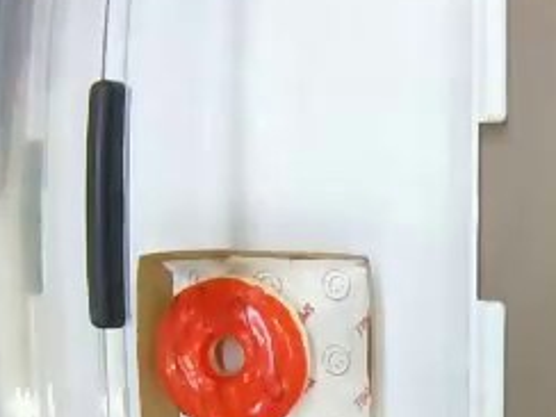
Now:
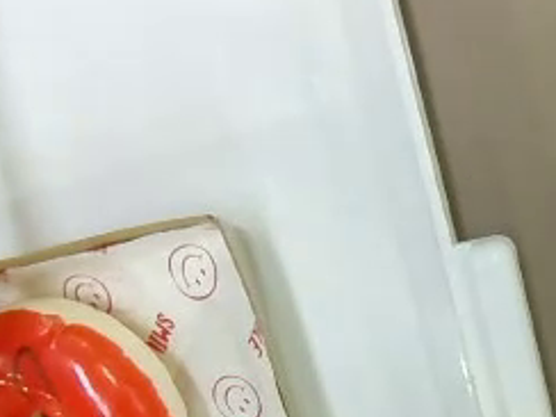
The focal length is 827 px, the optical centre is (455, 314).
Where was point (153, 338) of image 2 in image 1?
[301, 315]
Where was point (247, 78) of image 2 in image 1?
[392, 198]
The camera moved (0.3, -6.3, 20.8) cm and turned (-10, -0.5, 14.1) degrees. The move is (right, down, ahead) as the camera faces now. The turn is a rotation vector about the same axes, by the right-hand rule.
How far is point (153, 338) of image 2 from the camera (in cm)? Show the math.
Same point in image 1: (301, 315)
Lens distortion: too large to triangulate
Estimated depth ≈ 21.9 cm
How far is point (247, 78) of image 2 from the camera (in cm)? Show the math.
Same point in image 1: (392, 198)
Lens distortion: too large to triangulate
Estimated depth ≈ 20.7 cm
